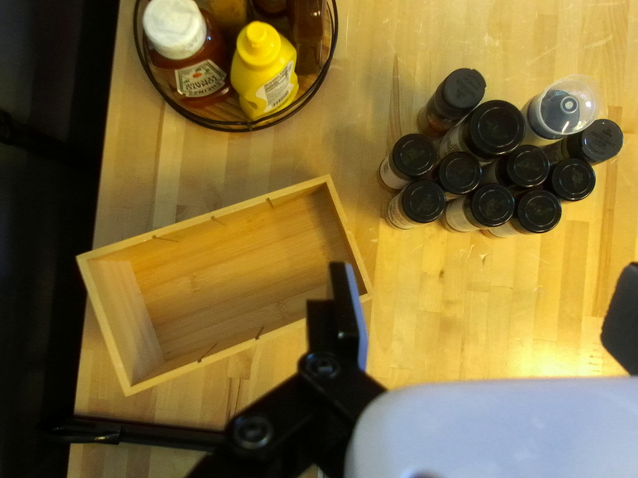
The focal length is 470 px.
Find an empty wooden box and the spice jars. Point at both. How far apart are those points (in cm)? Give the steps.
Empty wooden box: pixel (204, 219), depth ≈ 48.6 cm
Spice jars: pixel (495, 129), depth ≈ 44.8 cm
Offset in the image plane ≈ 29.8 cm
Depth offset = 48.6 − 44.8 = 3.8 cm
Straight-line distance = √(offset in the image plane² + depth offset²) = √(29.8² + 3.8²) = 30.0 cm
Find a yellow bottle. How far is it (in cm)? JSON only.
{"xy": [263, 71], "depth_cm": 43.6}
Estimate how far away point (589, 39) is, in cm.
57.5
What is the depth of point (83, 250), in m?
0.84
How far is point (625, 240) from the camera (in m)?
0.57
